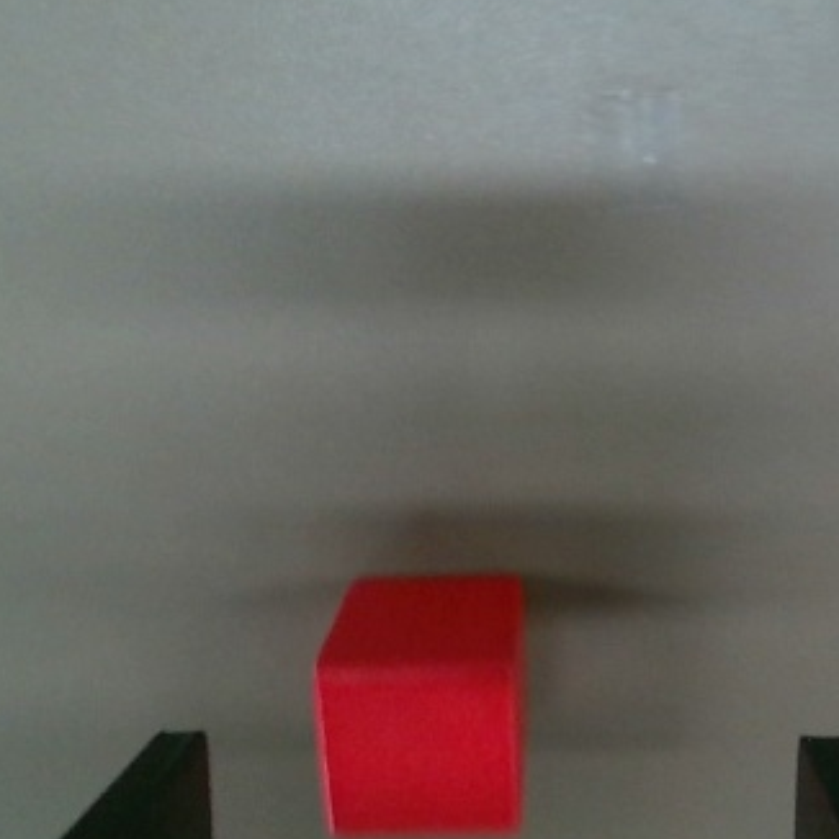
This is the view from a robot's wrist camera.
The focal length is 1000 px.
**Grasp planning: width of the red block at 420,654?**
about 4.9 centimetres

